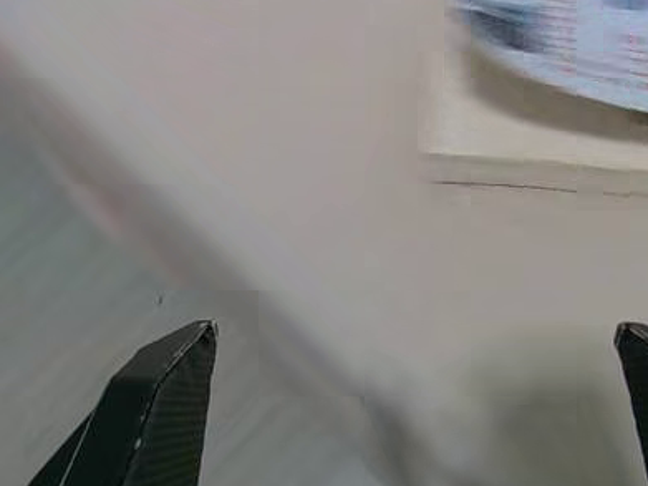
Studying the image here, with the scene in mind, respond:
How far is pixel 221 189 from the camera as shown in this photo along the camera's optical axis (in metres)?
0.335

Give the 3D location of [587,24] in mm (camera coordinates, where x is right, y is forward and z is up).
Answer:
(102, 256, 85)

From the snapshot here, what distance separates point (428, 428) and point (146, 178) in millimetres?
196

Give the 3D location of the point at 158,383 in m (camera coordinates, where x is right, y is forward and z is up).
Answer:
(-0.020, 0.085, -0.017)

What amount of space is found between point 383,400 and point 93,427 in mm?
184

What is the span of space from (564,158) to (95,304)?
0.729 m

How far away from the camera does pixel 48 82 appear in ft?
1.307

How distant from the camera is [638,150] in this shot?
0.831 ft

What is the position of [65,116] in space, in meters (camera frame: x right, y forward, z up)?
(-0.143, 0.386, 0.070)

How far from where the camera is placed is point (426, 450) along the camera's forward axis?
0.240m

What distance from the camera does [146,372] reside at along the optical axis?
0.088 metres

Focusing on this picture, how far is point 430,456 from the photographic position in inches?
9.41

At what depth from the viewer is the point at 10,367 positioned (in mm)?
859

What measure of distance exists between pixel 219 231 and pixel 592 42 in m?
0.183

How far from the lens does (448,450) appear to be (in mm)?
238

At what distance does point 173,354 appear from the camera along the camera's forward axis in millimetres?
96
